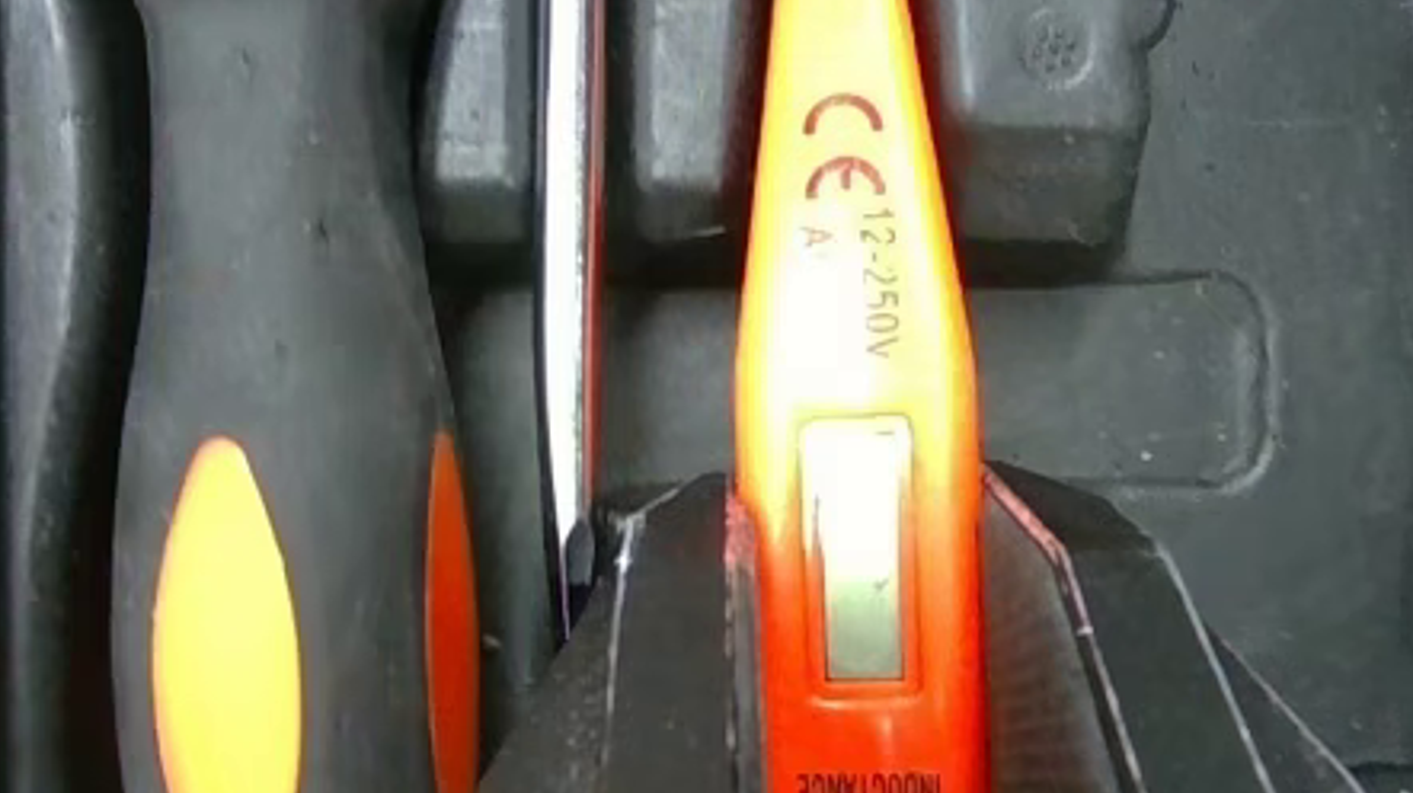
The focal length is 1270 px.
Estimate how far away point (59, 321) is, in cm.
8.6
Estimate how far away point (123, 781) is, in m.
0.081
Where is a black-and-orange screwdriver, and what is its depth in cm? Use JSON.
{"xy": [279, 481], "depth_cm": 7.8}
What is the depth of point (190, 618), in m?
0.078
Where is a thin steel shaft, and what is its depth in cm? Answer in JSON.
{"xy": [570, 161], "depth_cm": 9.2}
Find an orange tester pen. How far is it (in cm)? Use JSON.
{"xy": [848, 161], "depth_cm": 9.3}
